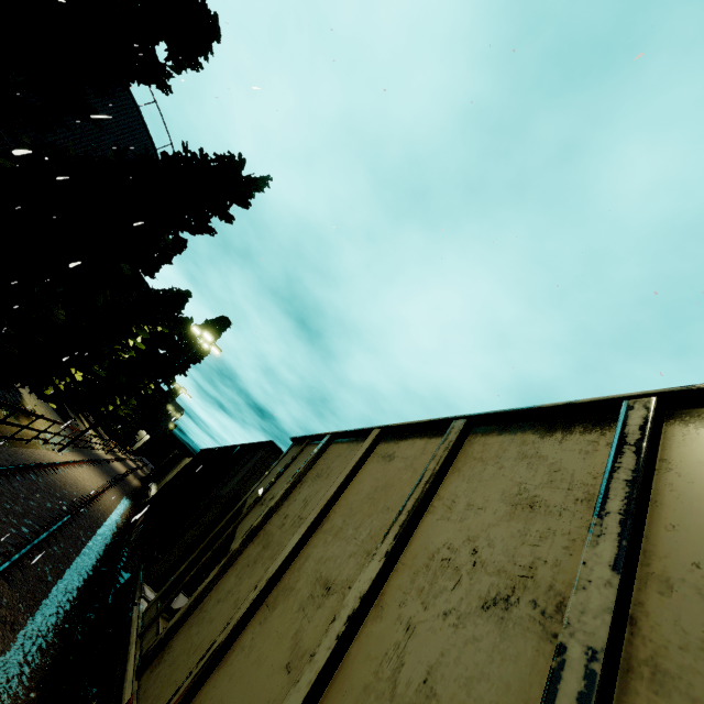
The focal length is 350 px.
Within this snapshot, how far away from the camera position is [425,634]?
1.57 meters

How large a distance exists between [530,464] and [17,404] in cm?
2300

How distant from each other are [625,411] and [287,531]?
2.92 meters

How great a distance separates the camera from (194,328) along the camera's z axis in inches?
925

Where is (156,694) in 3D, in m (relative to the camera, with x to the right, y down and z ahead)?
(-1.49, 2.62, 2.69)

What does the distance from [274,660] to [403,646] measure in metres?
1.00

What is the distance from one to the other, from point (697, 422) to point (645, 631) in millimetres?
878

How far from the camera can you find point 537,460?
1.92m

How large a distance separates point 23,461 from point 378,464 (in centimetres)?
1492

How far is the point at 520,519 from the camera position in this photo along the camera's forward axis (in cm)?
169

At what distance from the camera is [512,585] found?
147 centimetres

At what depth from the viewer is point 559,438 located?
6.33 ft

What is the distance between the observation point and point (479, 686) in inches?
49.9

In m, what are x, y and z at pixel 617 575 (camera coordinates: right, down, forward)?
(0.88, 0.74, 1.17)

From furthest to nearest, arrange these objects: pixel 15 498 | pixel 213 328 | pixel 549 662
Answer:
1. pixel 213 328
2. pixel 15 498
3. pixel 549 662

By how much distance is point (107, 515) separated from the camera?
1573cm

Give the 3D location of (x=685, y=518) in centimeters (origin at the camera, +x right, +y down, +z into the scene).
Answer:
(117, 59, 124)

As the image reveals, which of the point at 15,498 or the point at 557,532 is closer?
the point at 557,532

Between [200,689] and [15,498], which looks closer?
[200,689]

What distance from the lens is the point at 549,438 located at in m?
1.98

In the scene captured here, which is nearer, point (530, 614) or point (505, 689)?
point (505, 689)

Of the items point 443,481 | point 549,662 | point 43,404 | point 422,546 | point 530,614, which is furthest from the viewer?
point 43,404

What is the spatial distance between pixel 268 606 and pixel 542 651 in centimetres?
204
